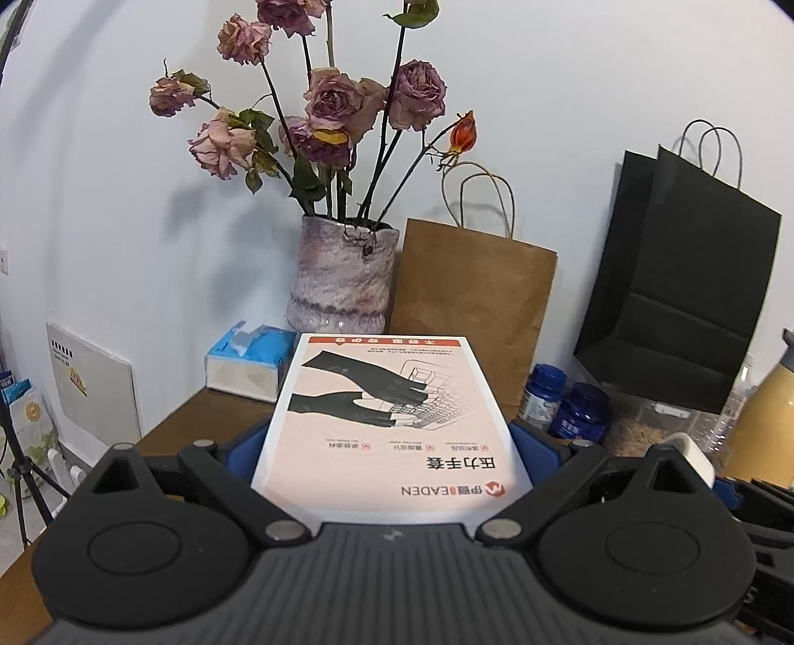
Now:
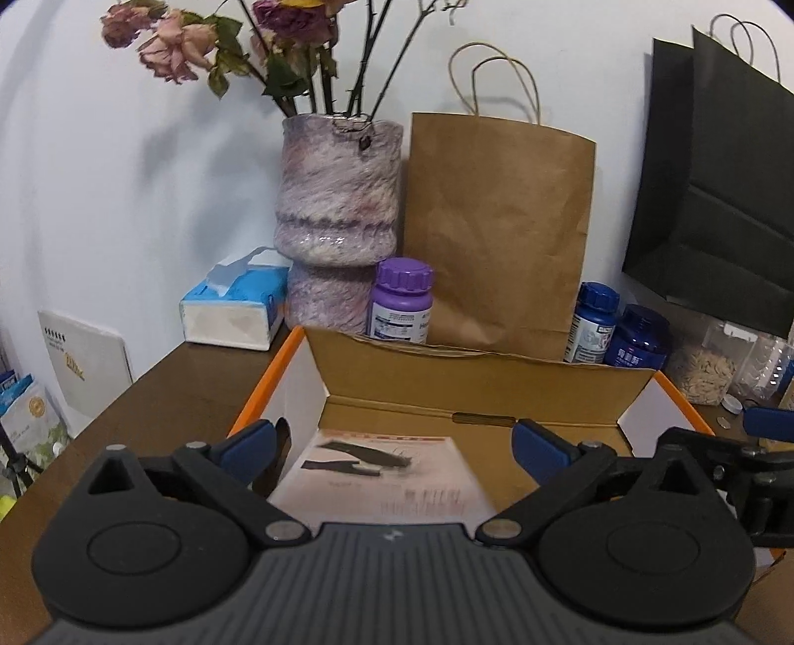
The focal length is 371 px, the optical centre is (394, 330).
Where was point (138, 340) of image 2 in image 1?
[147, 369]
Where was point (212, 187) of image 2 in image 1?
[232, 251]
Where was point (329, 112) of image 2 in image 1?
[341, 219]
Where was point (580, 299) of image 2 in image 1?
[532, 379]
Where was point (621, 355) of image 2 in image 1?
[564, 425]
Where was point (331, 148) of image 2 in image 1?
[340, 250]
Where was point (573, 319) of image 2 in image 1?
[524, 394]
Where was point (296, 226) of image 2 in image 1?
[307, 308]
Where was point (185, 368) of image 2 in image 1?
[208, 410]
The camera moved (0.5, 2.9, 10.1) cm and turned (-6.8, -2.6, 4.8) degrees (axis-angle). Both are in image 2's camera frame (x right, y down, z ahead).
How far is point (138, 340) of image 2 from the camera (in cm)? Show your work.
Match in image 1: (147, 369)
Lens distortion: too large to triangulate
Depth ≈ 61.1 cm
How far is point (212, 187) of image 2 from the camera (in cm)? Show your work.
Match in image 1: (232, 251)
Lens distortion: too large to triangulate
Depth ≈ 46.1 cm
